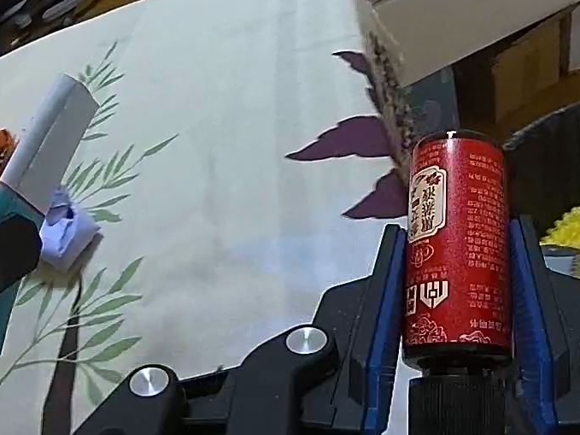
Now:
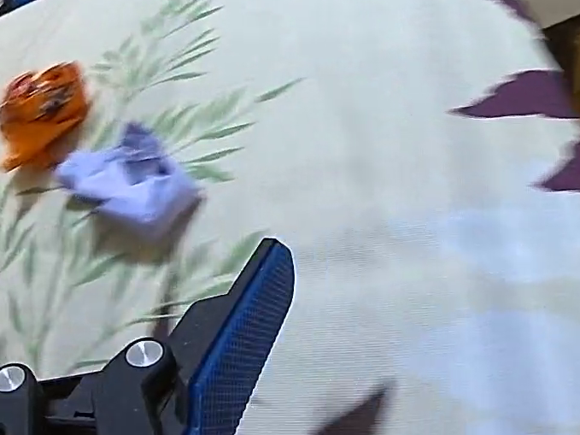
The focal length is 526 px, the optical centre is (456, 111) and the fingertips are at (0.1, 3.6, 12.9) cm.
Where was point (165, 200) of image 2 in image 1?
[70, 238]
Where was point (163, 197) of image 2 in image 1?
[69, 236]
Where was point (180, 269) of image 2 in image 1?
[83, 290]
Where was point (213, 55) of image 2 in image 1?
[115, 117]
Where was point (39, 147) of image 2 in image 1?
out of view
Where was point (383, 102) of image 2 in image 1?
[237, 151]
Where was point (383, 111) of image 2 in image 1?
[236, 159]
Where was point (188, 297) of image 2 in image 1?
[88, 311]
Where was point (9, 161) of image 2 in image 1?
out of view
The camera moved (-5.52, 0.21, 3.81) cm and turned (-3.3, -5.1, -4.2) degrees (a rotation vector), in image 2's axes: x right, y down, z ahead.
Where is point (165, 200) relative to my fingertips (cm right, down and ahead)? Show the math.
In image 1: (70, 238)
Lens distortion: too large to triangulate
Depth ≈ 15.9 cm
Right of the camera ≈ -10.0 cm
Down from the camera ≈ 3.1 cm
From the fingertips = (right, down, depth) - fingertips = (-10.0, 3.1, 15.9) - (0.1, 3.6, 12.9) = (-10.1, -0.5, 3.0) cm
Between the fingers? no
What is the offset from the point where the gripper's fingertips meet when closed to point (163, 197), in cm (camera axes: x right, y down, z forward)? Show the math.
In image 1: (69, 236)
Lens distortion: too large to triangulate
Depth ≈ 16.0 cm
Right of the camera ≈ -10.1 cm
Down from the camera ≈ 3.0 cm
From the fingertips = (right, down, depth) - fingertips = (-10.1, 3.0, 16.0) - (0.1, 3.6, 12.9) = (-10.2, -0.6, 3.1) cm
Between the fingers? no
